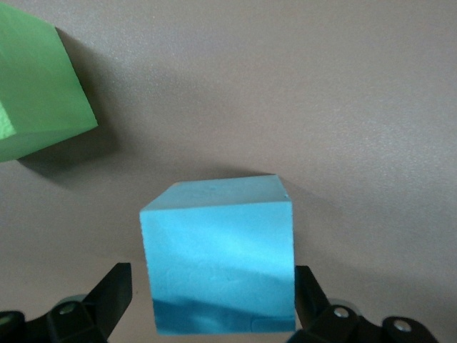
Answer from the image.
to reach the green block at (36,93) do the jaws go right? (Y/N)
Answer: N.
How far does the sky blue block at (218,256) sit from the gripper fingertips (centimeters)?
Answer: 6.1cm.
